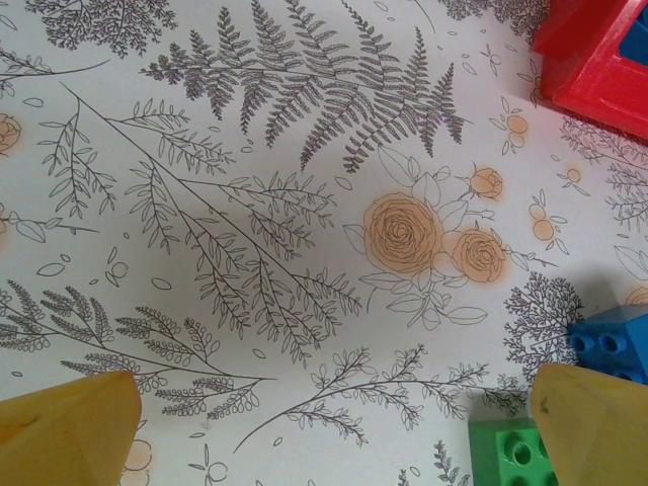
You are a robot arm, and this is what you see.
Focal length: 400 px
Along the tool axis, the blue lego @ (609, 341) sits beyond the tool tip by 7 cm.
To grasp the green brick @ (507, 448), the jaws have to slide right.
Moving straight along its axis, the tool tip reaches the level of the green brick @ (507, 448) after 3 cm.
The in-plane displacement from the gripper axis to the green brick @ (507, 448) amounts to 7 cm right and 7 cm down.
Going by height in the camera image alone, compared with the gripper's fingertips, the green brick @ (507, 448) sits lower.
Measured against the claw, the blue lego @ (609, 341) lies right.
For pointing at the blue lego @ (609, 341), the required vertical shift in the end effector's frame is down.
